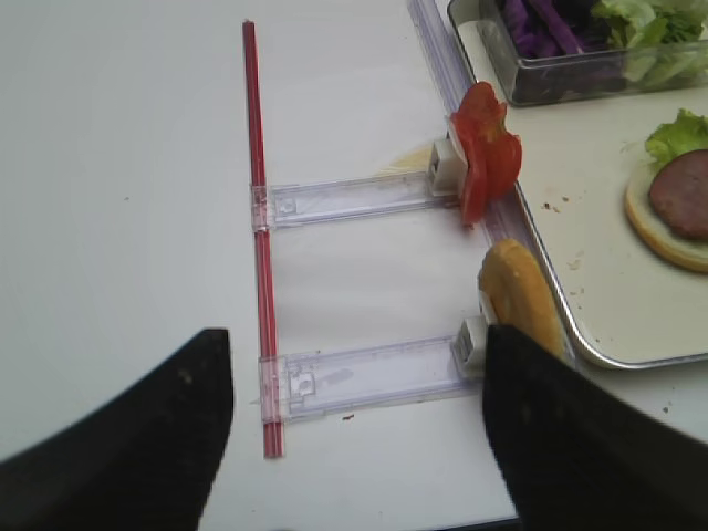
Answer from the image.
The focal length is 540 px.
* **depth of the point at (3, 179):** 43 cm
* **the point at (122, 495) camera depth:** 7 cm
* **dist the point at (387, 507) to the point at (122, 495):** 26 cm
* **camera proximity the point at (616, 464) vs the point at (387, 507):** The point at (616, 464)
